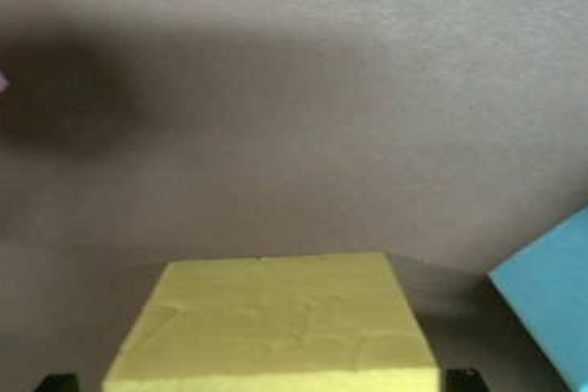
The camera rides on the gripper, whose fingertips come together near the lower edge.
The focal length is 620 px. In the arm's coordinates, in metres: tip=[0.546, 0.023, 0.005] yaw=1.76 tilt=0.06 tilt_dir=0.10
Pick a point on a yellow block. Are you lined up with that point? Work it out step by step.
Yellow block: pixel (272, 384)
Where the gripper would land: (264, 379)
Offset right in the image ≈ 0.005 m
Offset up in the image ≈ 0.028 m
Image right, in the arm's axes = (cos(yaw), sin(yaw)) = (cos(1.76), sin(1.76)) = (-0.188, 0.982)
Image up, in the arm's axes = (-sin(yaw), cos(yaw)) = (-0.982, -0.188)
Move = offset right × image right + offset up × image up = 0.005 × (-0.188, 0.982) + 0.028 × (-0.982, -0.188) = (-0.028, 0.000) m
New position = tip + move = (0.546, 0.023) + (-0.028, 0.000) = (0.518, 0.023) m
Distance to move = √((-0.028)² + 0.000²) = 0.028 m
Lined up (within 0.02 m)? 0.028 ≥ 0.02, so no
